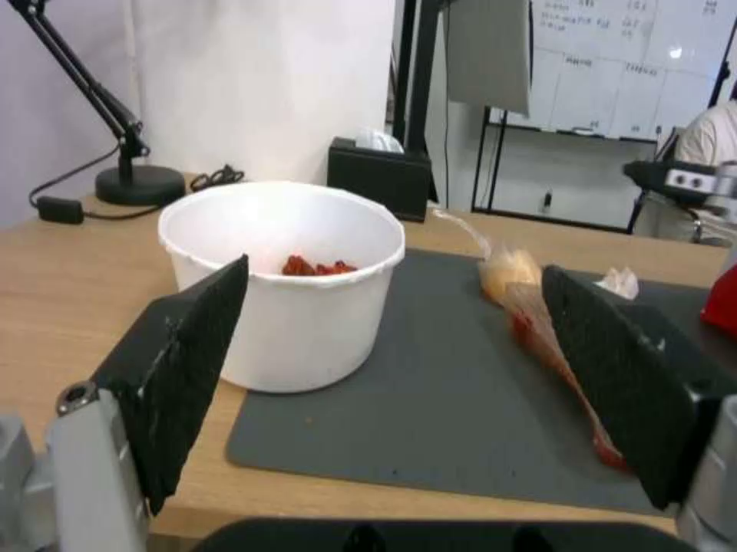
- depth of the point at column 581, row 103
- 9.4 ft.
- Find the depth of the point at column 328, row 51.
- 2.6 ft.
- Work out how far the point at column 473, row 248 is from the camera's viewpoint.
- 2.2 ft.
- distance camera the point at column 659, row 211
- 6.7 ft.
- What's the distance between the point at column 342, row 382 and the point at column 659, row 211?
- 7.8 ft.
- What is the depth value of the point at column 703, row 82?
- 9.4 ft.
